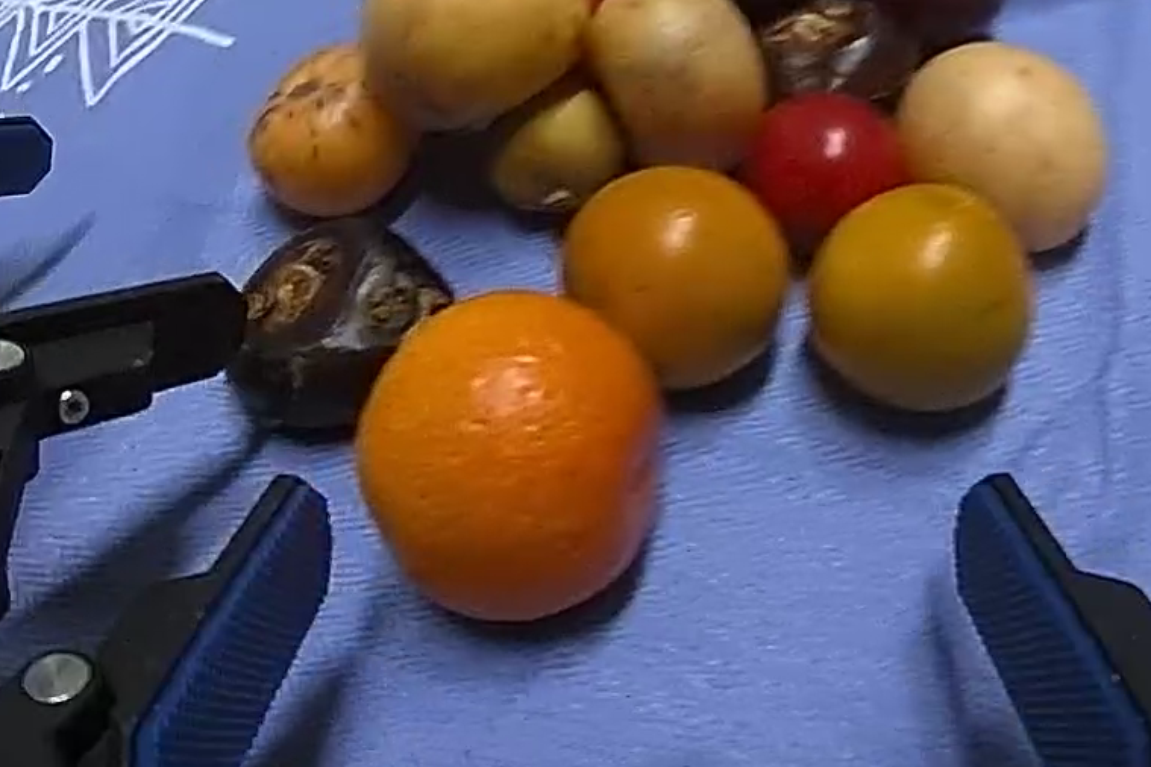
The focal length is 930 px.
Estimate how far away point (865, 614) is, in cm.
13.2
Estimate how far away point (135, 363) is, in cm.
12.2
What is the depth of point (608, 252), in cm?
15.0
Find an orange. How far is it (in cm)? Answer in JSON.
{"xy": [511, 455], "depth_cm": 11.8}
